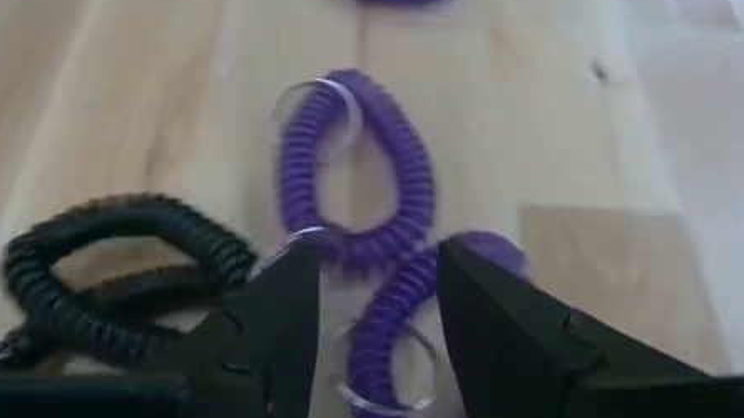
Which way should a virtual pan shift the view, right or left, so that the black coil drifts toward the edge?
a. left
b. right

b.

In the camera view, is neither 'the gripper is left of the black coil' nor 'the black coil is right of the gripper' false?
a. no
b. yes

a.

